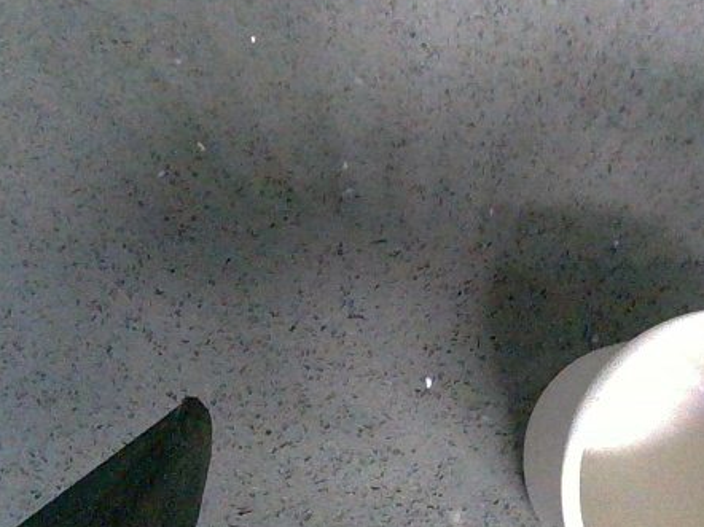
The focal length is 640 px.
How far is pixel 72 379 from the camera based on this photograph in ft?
0.821

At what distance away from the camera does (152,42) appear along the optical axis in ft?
0.941

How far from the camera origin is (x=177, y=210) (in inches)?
10.39

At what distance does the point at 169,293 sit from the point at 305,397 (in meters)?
0.067

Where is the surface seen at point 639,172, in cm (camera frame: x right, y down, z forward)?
(11.7, -3.7, 25.0)

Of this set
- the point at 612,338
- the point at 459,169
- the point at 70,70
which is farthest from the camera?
the point at 70,70

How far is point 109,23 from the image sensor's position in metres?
0.292

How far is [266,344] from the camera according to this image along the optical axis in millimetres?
249

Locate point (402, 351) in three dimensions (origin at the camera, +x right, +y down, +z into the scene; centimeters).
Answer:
(1.9, 3.4, 24.3)

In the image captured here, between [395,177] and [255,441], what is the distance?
0.384 feet

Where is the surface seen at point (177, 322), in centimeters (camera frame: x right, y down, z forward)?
(-6.7, 2.3, 25.3)

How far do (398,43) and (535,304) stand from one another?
12.6 cm

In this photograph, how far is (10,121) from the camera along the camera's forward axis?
0.282m

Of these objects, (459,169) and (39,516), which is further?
(459,169)

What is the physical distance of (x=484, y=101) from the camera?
0.265m

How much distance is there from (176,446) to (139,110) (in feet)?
0.720

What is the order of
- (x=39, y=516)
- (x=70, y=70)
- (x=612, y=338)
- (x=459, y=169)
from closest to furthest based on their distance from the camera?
(x=39, y=516) < (x=612, y=338) < (x=459, y=169) < (x=70, y=70)

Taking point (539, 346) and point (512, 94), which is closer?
point (539, 346)

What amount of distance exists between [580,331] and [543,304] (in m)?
0.017

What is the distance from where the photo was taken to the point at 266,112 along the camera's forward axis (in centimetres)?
27.2

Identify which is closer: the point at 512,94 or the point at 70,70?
the point at 512,94

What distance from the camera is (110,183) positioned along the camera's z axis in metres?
0.270

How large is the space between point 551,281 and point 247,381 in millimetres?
124
